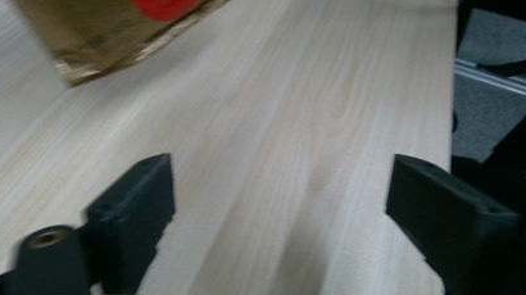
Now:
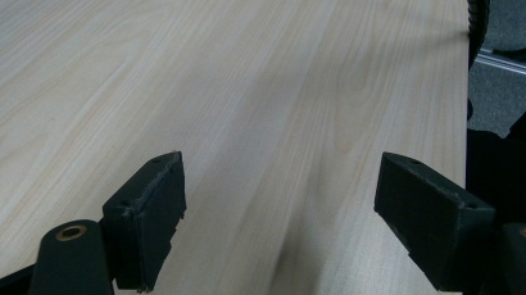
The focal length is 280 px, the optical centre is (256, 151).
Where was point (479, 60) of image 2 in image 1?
[462, 73]
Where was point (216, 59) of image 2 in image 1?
[183, 77]
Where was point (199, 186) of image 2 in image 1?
hidden
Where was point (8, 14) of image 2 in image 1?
out of view
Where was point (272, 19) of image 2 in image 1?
[248, 35]
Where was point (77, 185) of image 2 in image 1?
[10, 222]
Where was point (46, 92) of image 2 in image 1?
out of view
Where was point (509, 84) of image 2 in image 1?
[492, 97]
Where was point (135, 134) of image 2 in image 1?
[85, 161]
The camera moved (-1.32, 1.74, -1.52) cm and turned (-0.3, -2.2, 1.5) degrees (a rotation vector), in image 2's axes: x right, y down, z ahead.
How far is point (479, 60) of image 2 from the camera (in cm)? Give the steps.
Same point in image 1: (462, 73)
Lens distortion: small
Corrected for the turn = (462, 73) rotated by (0.3, 2.2, -1.5) degrees = (477, 63)
Shift in y = 63 - 60 = 3 px, too small to triangulate
Depth ≈ 106.6 cm
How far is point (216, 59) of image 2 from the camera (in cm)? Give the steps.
Same point in image 1: (183, 77)
Lens distortion: small
Corrected for the turn = (183, 77) rotated by (0.3, 2.2, -1.5) degrees = (192, 78)
Shift in x = 192 - 216 = -24 px
Pixels from centre = 192 - 256 = -64 px
Depth = (focal length × move right - pixels from centre × move ahead) / shift = (280 × (-1.32) - (-64) × (-1.52)) / (-24) = (-369.6 - 97.28) / (-24) = -466.88 / (-24) = 19.5 cm
